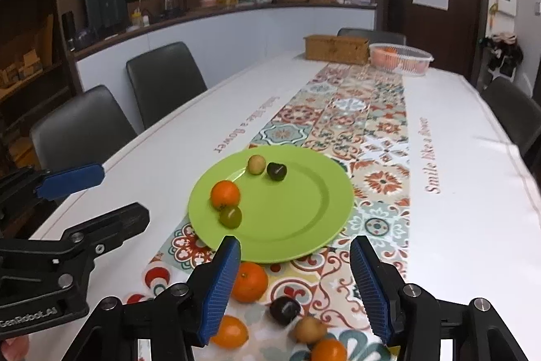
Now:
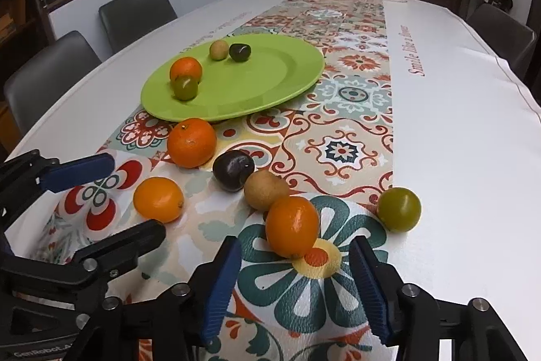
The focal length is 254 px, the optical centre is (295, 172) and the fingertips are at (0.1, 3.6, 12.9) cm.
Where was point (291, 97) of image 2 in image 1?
[327, 242]
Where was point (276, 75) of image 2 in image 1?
[311, 205]
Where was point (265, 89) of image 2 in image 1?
[303, 223]
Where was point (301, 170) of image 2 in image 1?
[334, 307]
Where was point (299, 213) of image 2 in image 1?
[334, 350]
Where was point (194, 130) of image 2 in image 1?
[252, 279]
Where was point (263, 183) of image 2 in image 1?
[310, 328]
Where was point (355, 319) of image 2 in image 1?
out of view
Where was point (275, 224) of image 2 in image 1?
[319, 359]
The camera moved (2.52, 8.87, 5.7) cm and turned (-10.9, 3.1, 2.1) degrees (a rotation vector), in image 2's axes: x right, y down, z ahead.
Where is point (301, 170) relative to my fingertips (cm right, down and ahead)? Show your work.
Same point in image 1: (334, 307)
Lens distortion: too large to triangulate
Depth ≈ 18.8 cm
Right of the camera = (x − centre x) × depth ÷ focal length = (301 − 295) × 18.8 ÷ 254 = 0.4 cm
Down from the camera = (y − centre y) × depth ÷ focal length = (170 − 172) × 18.8 ÷ 254 = -0.1 cm
From the fingertips = (right, down, depth) − fingertips = (0.4, -0.1, 18.8) − (0.1, 3.6, 12.9) = (0.3, -3.7, 5.9) cm
Between the fingers? no
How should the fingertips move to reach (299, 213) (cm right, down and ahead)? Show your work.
Same point in image 1: (334, 350)
Lens distortion: too large to triangulate
Depth ≈ 13.3 cm
Right of the camera = (x − centre x) × depth ÷ focal length = (299 − 295) × 13.3 ÷ 254 = 0.2 cm
Down from the camera = (y − centre y) × depth ÷ focal length = (213 − 172) × 13.3 ÷ 254 = 2.1 cm
From the fingertips = (right, down, depth) − fingertips = (0.2, 2.1, 13.3) − (0.1, 3.6, 12.9) = (0.1, -1.5, 0.4) cm
Between the fingers? maybe
